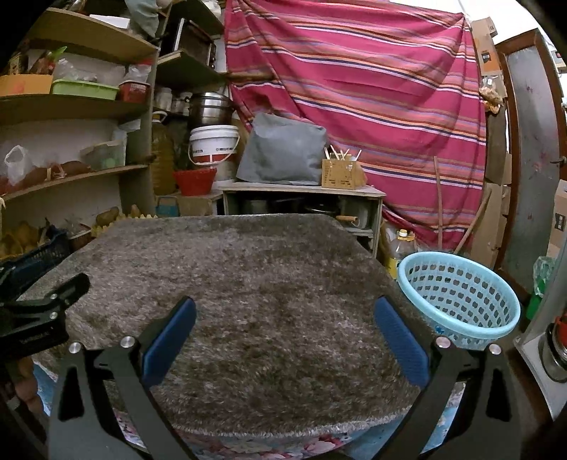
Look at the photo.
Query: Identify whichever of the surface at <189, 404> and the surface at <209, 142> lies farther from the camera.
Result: surface at <209, 142>
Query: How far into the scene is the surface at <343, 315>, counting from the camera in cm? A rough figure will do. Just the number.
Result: 24
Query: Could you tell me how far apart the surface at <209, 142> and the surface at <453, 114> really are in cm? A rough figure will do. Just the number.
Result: 161
